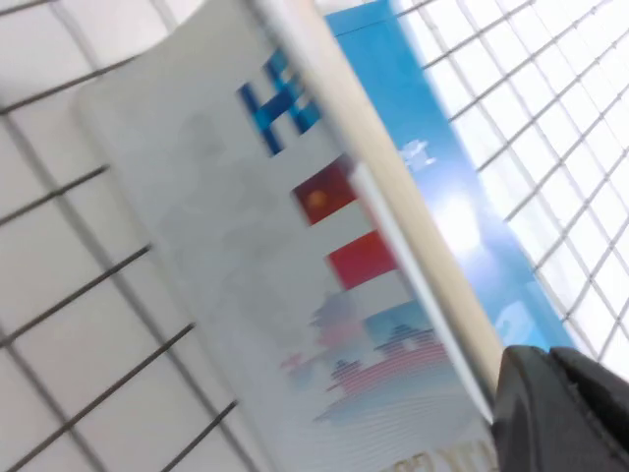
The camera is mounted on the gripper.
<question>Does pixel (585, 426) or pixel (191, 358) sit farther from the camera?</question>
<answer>pixel (191, 358)</answer>
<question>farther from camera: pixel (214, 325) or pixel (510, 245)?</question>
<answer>pixel (510, 245)</answer>
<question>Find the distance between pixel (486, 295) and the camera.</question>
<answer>40.3 cm</answer>
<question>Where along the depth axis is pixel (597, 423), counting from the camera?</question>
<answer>8.4 cm</answer>
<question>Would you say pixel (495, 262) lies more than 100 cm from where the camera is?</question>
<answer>no</answer>
